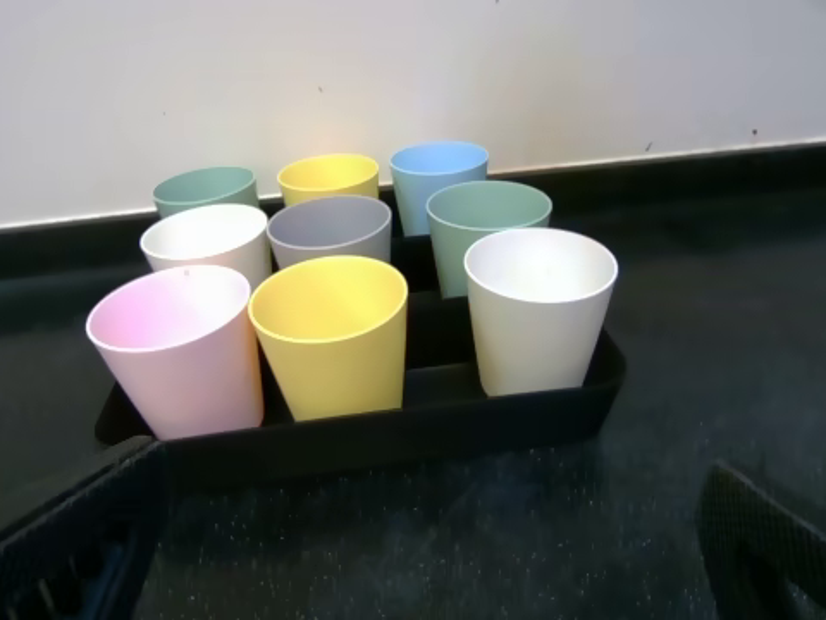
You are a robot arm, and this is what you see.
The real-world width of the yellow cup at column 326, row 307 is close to 7 cm.
